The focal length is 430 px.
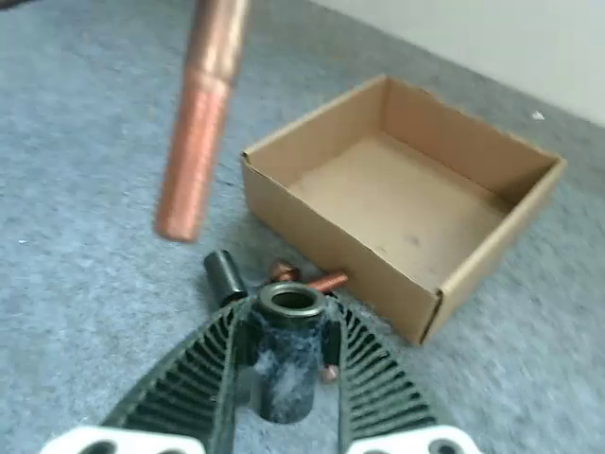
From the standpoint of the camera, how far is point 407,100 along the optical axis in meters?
0.343

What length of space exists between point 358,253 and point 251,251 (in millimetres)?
81

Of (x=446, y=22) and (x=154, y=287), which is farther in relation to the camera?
(x=446, y=22)

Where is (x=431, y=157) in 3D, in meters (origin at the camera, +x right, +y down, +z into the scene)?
(0.097, -0.058, 0.352)

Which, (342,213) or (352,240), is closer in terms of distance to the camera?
(352,240)

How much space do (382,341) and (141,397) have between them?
5.5cm

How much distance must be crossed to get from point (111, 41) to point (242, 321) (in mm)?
466

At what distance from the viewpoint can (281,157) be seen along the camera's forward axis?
0.297 meters

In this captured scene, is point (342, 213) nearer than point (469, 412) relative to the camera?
No

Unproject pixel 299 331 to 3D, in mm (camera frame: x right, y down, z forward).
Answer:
(-4, 27, 110)

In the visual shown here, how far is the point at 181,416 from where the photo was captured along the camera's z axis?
0.081 meters

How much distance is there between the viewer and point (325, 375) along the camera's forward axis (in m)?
0.227

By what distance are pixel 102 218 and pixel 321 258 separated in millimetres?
155

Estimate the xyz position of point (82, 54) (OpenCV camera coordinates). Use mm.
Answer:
(-240, -179, 443)

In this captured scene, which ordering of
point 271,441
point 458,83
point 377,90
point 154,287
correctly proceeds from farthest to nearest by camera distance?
point 458,83
point 377,90
point 154,287
point 271,441

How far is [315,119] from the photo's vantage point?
0.306 m

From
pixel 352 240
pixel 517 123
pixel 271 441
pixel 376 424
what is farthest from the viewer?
pixel 517 123

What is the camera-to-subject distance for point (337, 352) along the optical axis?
4.44 inches

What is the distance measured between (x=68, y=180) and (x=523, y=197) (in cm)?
33.6

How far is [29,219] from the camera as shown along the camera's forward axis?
29.2cm

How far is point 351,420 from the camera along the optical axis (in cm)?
8.2

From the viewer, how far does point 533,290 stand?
271 mm

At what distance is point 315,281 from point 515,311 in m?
0.124
